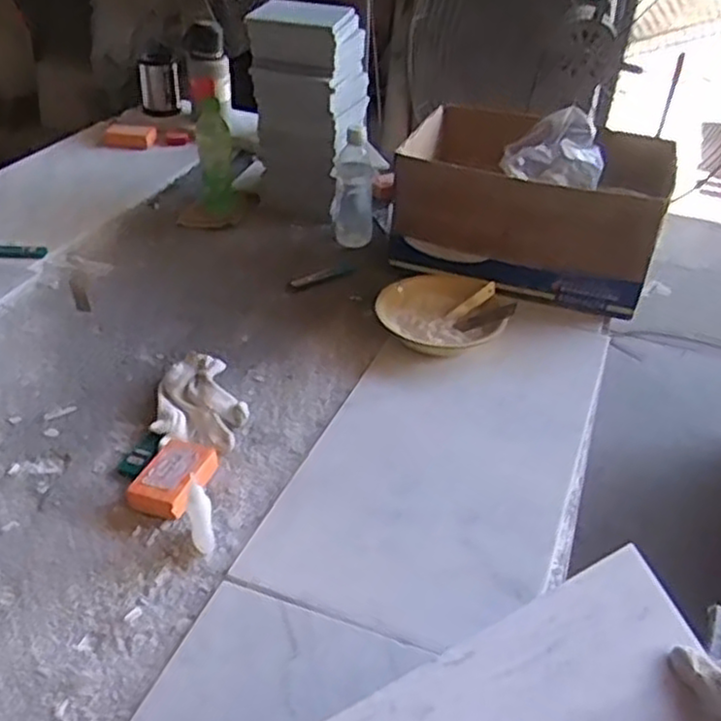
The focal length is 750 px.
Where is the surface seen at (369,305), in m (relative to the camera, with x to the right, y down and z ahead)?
(0.014, -0.085, 1.155)

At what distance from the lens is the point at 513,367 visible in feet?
3.383

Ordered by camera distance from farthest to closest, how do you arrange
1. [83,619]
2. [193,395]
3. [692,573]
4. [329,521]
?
[692,573] > [193,395] > [329,521] > [83,619]

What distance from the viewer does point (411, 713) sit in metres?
0.510

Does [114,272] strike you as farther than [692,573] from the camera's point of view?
No

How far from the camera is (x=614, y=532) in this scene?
205.4 cm

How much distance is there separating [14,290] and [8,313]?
58mm

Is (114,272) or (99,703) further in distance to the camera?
(114,272)

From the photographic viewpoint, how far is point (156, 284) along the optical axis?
3.910ft

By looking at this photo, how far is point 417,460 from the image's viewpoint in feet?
2.956

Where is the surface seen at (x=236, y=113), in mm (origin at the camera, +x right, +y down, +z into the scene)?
(-291, -582, 1782)

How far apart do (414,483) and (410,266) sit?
443mm

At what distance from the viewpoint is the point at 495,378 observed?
3.325ft

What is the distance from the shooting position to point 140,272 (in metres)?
1.224

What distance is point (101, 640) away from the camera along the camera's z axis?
0.699 meters

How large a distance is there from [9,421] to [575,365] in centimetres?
75.0

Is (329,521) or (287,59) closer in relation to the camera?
(329,521)

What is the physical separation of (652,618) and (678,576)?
5.196 ft

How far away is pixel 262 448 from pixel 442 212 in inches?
18.05

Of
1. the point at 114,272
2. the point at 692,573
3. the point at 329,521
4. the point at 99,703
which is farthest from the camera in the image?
the point at 692,573

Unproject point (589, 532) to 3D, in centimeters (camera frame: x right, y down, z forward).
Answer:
(63.5, 47.6, 203.9)

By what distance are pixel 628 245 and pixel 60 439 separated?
81.1 centimetres

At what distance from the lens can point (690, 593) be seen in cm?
196.6
